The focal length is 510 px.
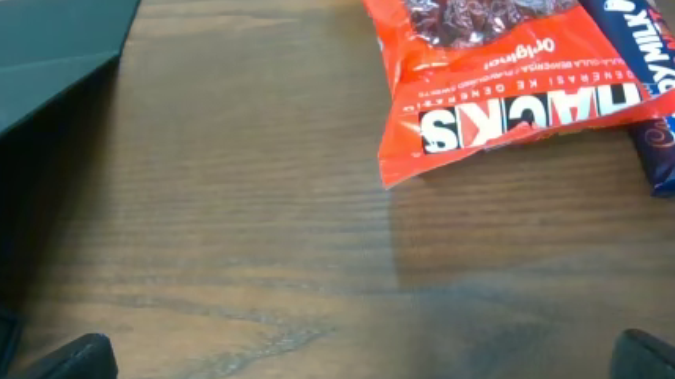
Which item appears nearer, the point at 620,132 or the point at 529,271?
the point at 529,271

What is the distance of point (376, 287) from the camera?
20.2cm

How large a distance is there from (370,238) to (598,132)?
0.11 meters

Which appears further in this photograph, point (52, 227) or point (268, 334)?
point (52, 227)

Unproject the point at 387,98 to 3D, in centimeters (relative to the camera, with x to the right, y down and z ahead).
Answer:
(2.5, -4.5, 25.0)

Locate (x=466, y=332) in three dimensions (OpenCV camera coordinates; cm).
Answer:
(4.7, 5.2, 18.5)

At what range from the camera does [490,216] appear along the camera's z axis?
20.6cm

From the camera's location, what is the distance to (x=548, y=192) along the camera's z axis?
20.6cm

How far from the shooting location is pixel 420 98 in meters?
0.21

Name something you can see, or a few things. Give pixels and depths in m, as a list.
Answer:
- red packet [502, 47]: 0.209 m

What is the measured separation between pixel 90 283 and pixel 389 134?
149 mm

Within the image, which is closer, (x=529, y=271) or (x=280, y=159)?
(x=529, y=271)

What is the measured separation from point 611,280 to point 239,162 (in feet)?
0.55

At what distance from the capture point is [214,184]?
0.25 m

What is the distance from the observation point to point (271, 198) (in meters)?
0.23

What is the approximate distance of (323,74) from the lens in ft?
0.88

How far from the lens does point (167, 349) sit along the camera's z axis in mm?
208

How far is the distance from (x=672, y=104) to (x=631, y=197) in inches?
1.57
